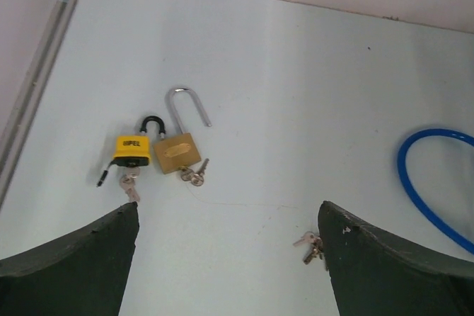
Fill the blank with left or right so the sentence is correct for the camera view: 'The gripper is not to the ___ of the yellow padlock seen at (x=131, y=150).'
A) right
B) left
B

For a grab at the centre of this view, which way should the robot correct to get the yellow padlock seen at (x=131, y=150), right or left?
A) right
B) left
B

